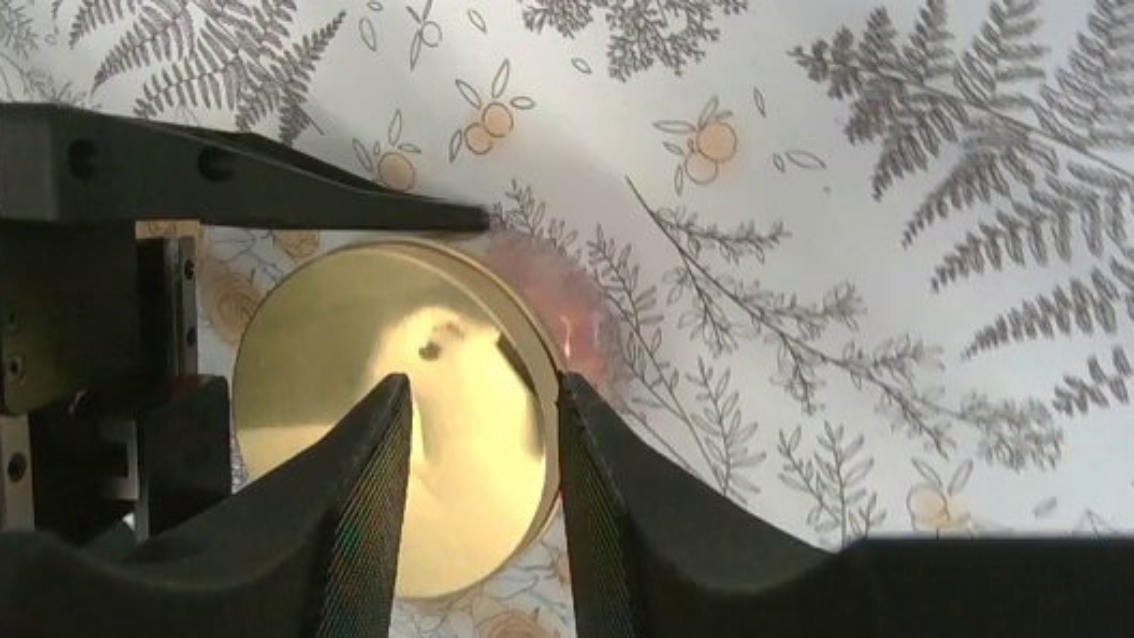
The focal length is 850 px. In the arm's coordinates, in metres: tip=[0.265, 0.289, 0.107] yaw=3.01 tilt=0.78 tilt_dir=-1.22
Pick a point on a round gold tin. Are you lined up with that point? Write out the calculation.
Round gold tin: pixel (376, 310)
Spot straight below the gripper: (543, 350)
Error right in the image: about -0.038 m
Error up in the image: about 0.006 m
Image right, in the arm's axes = (cos(yaw), sin(yaw)) = (cos(3.01), sin(3.01)) = (-0.991, 0.131)
Image up, in the arm's axes = (-sin(yaw), cos(yaw)) = (-0.131, -0.991)
Move = error right * image right + error up * image up = -0.038 * (-0.991, 0.131) + 0.006 * (-0.131, -0.991) = (0.037, -0.011) m
Goal = tip + move = (0.265, 0.289) + (0.037, -0.011) = (0.302, 0.278) m
Distance to move = sqrt(0.037^2 + (-0.011)^2) = 0.039 m
Lined up (within 0.02 m)? 0.039 >= 0.02, so no
